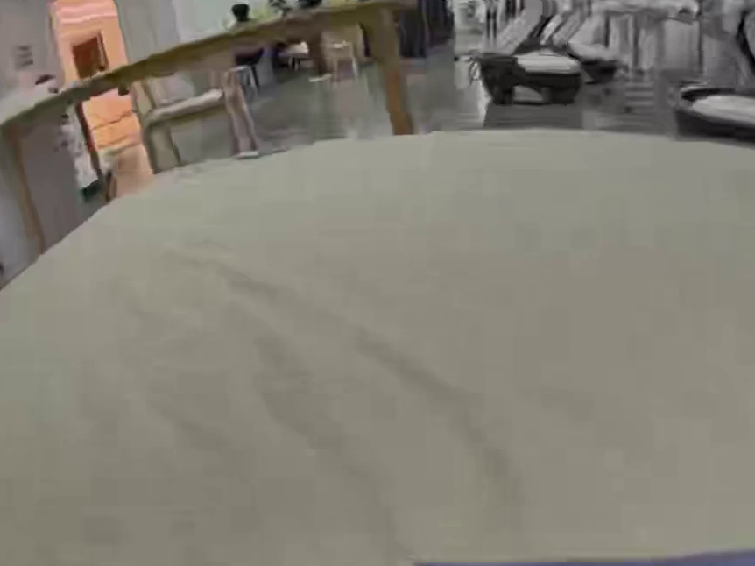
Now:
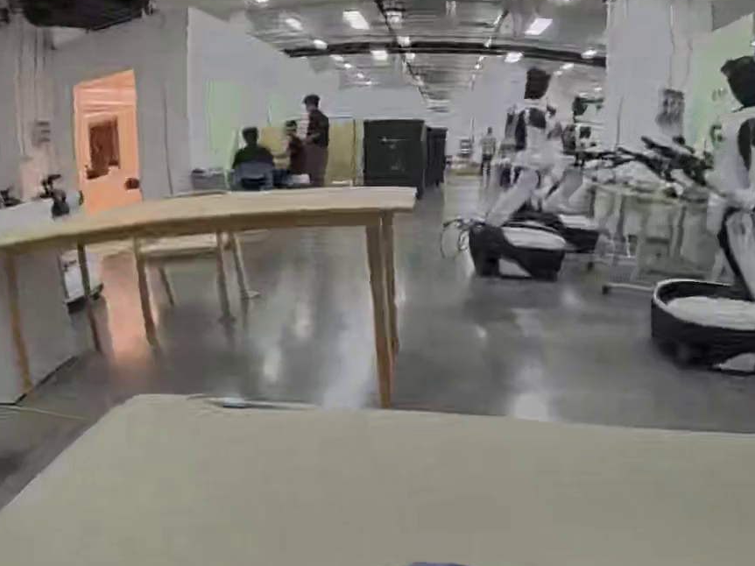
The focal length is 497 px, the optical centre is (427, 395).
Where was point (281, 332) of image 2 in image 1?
hidden
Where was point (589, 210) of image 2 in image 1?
[603, 42]
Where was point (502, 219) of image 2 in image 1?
[512, 46]
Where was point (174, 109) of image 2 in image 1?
[156, 6]
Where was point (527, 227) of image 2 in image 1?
[539, 54]
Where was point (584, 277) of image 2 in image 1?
[604, 100]
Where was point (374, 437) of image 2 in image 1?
[411, 154]
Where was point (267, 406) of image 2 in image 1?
[289, 152]
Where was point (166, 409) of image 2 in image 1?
[181, 177]
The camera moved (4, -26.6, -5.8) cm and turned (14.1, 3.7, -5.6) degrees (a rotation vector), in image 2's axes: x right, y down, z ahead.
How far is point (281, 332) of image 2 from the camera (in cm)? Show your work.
In image 1: hidden, so can't triangulate
Depth by eye ≈ 256.3 cm
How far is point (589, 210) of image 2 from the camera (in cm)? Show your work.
In image 1: (603, 42)
Lens distortion: too large to triangulate
Depth by eye ≈ 445.5 cm
